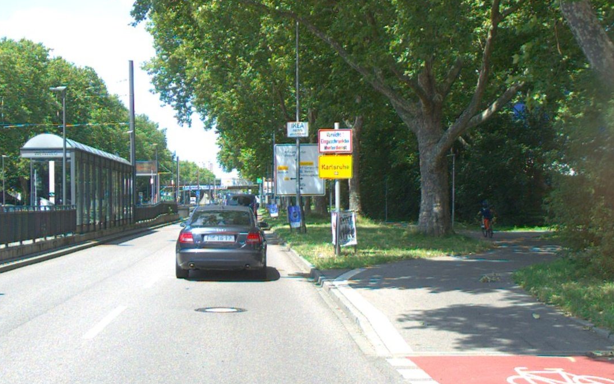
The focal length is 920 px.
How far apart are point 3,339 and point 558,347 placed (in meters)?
6.15

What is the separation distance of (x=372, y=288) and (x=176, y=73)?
2099 inches

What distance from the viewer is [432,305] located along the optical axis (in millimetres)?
13115

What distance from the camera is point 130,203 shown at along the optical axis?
45.8 m

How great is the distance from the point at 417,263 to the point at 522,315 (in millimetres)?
10050

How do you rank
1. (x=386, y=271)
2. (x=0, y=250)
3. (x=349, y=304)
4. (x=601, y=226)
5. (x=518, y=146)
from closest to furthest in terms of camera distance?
(x=349, y=304)
(x=601, y=226)
(x=386, y=271)
(x=0, y=250)
(x=518, y=146)

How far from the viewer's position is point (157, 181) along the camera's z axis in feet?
204

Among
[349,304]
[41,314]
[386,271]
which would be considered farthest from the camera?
[386,271]

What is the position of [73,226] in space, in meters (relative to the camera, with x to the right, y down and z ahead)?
(-7.67, 1.07, 29.93)

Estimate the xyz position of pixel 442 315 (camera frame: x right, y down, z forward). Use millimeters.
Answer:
(1770, 1539, 12175)

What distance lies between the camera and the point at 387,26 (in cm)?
2861

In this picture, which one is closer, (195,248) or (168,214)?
(195,248)

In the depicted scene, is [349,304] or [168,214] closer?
[349,304]

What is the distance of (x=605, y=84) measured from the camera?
585 inches

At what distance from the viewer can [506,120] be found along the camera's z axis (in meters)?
58.2

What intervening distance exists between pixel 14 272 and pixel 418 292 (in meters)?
8.85

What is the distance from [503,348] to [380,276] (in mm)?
7614

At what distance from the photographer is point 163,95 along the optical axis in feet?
224

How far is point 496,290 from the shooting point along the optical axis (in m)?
14.7

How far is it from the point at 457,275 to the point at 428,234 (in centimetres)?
1473

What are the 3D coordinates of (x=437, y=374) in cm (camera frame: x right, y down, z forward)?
(119, 159, 849)

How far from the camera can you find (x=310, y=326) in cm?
1183
